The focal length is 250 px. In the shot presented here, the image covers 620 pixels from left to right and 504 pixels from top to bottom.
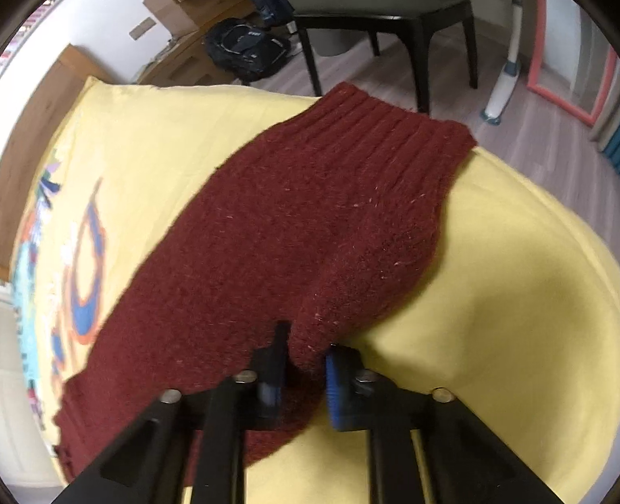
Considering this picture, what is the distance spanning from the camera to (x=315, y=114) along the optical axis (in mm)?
161

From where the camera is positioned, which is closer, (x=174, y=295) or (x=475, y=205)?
(x=475, y=205)

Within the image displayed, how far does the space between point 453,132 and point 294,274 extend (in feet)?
0.433

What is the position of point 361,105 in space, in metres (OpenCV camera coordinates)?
(0.037, -0.107, 0.156)

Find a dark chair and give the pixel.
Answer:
[374, 28]

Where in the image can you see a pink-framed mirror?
[571,68]

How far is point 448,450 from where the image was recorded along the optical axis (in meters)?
0.042

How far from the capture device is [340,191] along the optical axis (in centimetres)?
13.3

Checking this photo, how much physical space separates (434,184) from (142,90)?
0.804m

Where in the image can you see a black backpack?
(245,48)

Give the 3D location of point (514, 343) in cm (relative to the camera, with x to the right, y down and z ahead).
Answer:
(10.0, 4.3, 8.5)

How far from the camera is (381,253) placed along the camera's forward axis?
0.354 feet

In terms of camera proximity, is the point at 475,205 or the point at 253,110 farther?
the point at 253,110

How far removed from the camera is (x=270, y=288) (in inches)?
5.05

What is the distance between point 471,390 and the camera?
0.281 ft

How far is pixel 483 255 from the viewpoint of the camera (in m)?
0.102

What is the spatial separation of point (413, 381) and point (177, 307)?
0.142 meters

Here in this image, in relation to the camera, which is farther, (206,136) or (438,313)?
(206,136)

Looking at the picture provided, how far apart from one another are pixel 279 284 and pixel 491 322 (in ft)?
0.360

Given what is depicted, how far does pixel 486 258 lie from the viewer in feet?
0.332
